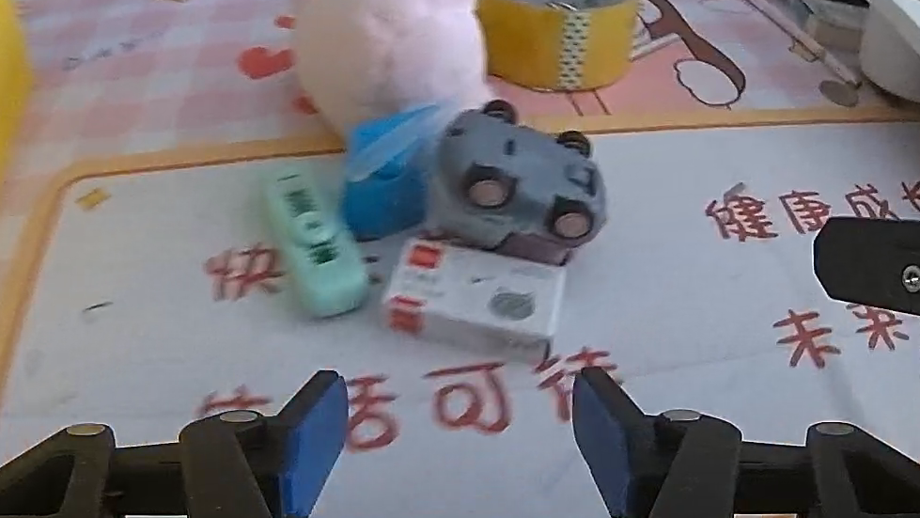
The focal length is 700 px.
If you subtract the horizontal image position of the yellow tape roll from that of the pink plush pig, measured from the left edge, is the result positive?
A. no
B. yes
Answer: A
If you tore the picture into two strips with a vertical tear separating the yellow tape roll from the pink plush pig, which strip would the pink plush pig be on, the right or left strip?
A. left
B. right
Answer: A
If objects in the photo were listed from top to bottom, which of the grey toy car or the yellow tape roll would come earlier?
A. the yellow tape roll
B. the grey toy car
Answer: A
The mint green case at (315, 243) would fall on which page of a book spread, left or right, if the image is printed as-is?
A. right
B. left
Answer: B
